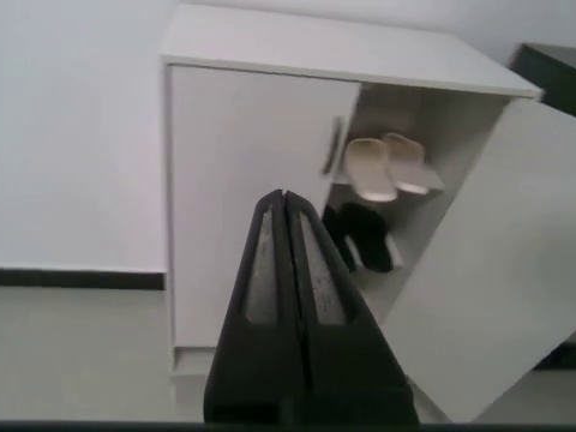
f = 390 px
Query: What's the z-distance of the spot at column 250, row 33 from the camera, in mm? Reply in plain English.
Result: Seen from the camera, the spot at column 250, row 33 lies at a depth of 520 mm.
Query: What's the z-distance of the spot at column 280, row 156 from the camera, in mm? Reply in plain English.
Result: Seen from the camera, the spot at column 280, row 156 lies at a depth of 510 mm.
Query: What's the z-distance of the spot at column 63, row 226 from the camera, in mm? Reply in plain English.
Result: Seen from the camera, the spot at column 63, row 226 lies at a depth of 836 mm.
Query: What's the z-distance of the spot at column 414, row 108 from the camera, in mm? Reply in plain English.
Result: Seen from the camera, the spot at column 414, row 108 lies at a depth of 792 mm.
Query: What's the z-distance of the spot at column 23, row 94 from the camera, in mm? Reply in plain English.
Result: Seen from the camera, the spot at column 23, row 94 lies at a depth of 648 mm.
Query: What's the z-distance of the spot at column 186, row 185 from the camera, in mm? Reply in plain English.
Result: Seen from the camera, the spot at column 186, row 185 lies at a depth of 507 mm.
